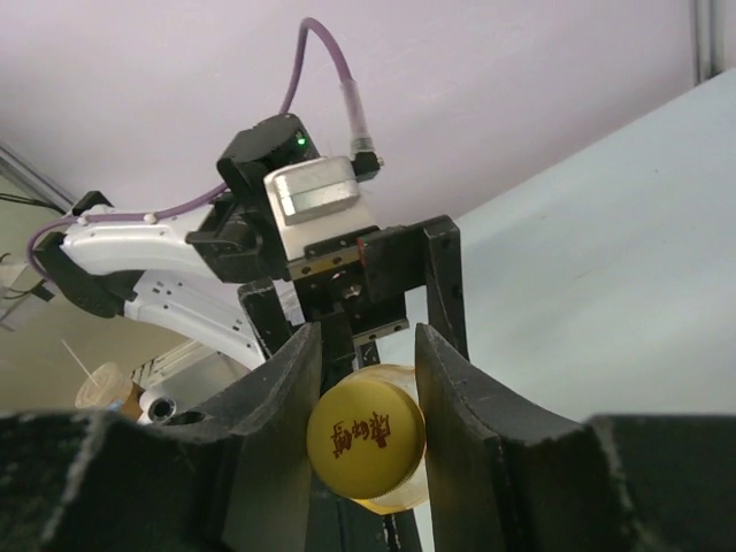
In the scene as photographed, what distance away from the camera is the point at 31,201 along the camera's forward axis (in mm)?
698

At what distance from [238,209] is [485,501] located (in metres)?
0.37

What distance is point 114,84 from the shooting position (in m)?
0.64

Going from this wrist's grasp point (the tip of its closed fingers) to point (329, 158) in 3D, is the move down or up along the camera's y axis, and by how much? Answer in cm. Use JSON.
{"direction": "up", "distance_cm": 8.0}

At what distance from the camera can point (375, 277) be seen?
294mm

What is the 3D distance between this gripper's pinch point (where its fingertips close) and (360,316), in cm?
17.4

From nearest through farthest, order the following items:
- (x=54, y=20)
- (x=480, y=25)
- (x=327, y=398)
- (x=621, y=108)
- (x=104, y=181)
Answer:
(x=327, y=398), (x=54, y=20), (x=480, y=25), (x=104, y=181), (x=621, y=108)

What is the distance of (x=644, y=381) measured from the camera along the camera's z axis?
0.49m

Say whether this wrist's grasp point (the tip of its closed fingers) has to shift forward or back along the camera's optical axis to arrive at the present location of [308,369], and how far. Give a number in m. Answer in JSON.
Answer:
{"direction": "back", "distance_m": 0.037}

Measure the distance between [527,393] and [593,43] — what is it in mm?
570

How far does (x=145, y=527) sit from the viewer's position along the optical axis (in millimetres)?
41

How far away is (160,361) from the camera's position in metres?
1.02

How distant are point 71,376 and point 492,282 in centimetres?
99.9

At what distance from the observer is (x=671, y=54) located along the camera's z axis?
74.5cm

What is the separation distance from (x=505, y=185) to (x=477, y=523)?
851mm

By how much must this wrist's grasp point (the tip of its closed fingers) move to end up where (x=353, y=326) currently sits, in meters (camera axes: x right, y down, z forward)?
(-0.013, 0.017, 0.172)

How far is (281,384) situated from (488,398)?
0.134ft

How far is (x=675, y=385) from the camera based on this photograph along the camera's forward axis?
1.533 feet

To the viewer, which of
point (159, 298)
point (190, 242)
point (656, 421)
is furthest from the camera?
point (159, 298)

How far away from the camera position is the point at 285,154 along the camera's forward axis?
0.985 ft

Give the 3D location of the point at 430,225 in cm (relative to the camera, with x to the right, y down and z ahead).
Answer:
(3.6, -3.3, 28.1)

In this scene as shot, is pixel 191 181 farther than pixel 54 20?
Yes

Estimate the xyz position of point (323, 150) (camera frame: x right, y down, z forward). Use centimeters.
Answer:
(-8.3, -21.8, 76.0)

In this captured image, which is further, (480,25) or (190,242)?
(480,25)

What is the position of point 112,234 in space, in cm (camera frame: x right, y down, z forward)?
(-25.8, -4.4, 44.1)

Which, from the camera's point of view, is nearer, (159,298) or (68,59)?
(159,298)

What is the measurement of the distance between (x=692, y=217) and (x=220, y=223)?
584mm
